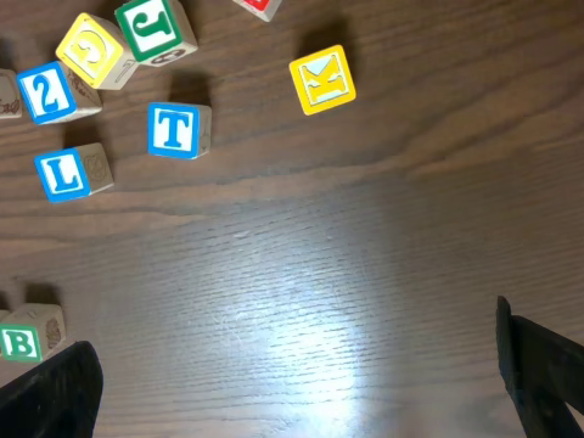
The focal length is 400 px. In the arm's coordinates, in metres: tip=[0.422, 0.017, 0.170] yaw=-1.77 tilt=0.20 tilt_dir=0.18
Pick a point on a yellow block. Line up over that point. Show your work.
Yellow block: pixel (90, 50)
Going straight down, the gripper lands at: (307, 206)
Offset right in the image ≈ -0.123 m
Offset up in the image ≈ 0.095 m
Image right, in the arm's axes = (cos(yaw), sin(yaw)) = (cos(-1.77), sin(-1.77)) = (-0.198, -0.980)
Image up, in the arm's axes = (-sin(yaw), cos(yaw)) = (0.980, -0.198)
Move = offset right · image right + offset up · image up = -0.123 · (-0.198, -0.980) + 0.095 · (0.980, -0.198) = (0.117, 0.102) m
New position = tip + move = (0.422, 0.017) + (0.117, 0.102) = (0.539, 0.119) m
Length of the move = √(0.117² + 0.102²) = 0.155 m
Lined up before the move (within 0.02 m)? 0.155 ≥ 0.02, so no
